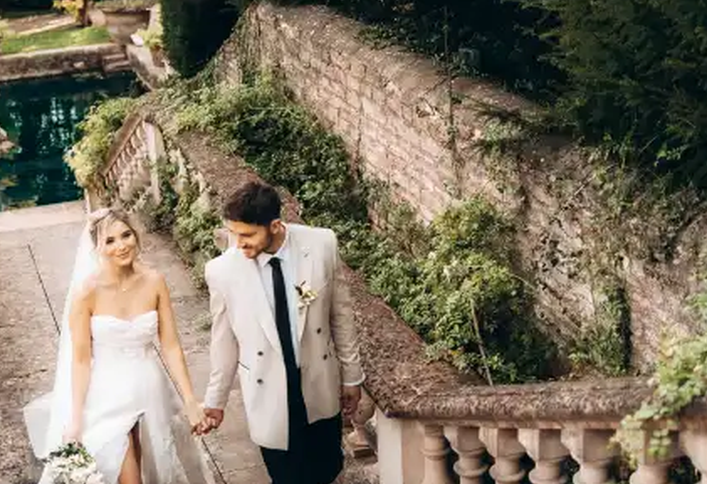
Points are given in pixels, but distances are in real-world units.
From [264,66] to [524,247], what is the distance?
4.51 meters

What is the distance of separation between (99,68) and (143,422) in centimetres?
1998

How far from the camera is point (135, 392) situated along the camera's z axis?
209 inches

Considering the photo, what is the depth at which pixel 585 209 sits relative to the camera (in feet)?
18.9

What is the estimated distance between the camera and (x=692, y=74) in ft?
16.7

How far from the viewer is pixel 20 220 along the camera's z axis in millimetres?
12753

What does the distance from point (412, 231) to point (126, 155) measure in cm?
448

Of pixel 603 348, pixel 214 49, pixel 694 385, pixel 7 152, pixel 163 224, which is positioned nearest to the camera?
pixel 694 385

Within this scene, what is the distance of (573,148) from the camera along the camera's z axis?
233 inches

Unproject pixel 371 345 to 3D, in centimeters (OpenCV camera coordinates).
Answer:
(7, 40, 512)

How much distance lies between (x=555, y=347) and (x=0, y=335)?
12.1 ft

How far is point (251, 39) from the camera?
1068 cm

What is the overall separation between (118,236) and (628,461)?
7.76 ft

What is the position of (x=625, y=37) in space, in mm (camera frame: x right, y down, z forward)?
(1084, -816, 5373)

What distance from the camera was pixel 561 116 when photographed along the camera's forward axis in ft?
19.2

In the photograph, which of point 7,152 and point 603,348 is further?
point 7,152

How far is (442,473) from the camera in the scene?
4826mm

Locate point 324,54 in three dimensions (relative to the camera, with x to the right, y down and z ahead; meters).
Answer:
(-0.19, -1.26, 8.90)

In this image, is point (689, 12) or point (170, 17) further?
point (170, 17)

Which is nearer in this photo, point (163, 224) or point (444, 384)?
point (444, 384)

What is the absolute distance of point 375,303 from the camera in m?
5.46

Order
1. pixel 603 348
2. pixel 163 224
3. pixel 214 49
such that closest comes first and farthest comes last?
1. pixel 603 348
2. pixel 163 224
3. pixel 214 49

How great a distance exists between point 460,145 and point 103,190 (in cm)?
612
